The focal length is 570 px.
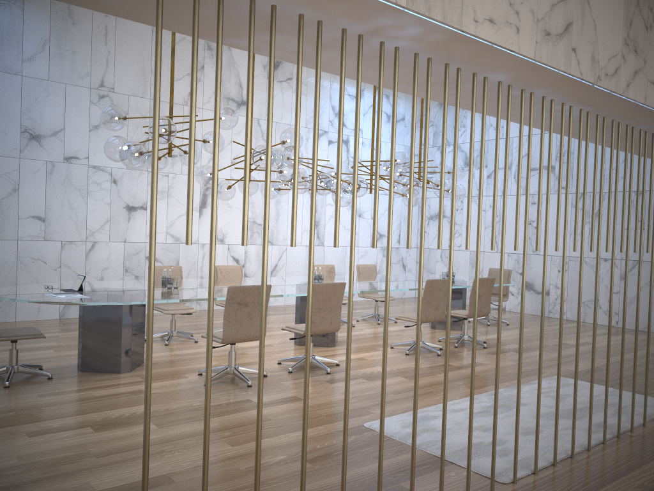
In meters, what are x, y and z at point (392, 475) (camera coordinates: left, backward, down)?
(-0.42, -3.61, 1.47)

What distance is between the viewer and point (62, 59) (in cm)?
895

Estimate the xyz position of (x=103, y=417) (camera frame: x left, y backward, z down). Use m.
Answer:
(1.78, -4.50, 1.37)

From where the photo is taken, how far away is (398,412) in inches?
194

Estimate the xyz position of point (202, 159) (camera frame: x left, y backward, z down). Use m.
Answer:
(2.31, -10.53, -1.60)

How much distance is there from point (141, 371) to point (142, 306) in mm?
708

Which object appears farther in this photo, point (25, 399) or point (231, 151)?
point (231, 151)

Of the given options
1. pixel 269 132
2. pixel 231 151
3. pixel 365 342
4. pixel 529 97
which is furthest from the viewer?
pixel 231 151

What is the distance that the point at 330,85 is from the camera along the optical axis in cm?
1236

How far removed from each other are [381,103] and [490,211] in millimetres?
10492

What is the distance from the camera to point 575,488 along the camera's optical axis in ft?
11.6

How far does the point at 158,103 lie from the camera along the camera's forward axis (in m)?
2.02

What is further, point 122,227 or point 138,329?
point 122,227

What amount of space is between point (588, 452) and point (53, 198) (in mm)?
8187

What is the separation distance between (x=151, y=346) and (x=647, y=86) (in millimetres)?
3709

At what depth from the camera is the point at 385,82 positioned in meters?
3.59

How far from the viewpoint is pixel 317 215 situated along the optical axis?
40.3 ft

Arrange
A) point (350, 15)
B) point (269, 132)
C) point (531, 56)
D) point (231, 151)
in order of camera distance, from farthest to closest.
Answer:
point (231, 151) > point (531, 56) > point (350, 15) > point (269, 132)

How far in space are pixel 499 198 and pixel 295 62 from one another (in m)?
10.0

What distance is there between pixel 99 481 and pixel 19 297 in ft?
8.28

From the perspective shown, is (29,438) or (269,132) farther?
(29,438)

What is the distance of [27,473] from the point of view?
346 cm

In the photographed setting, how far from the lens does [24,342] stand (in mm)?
7223
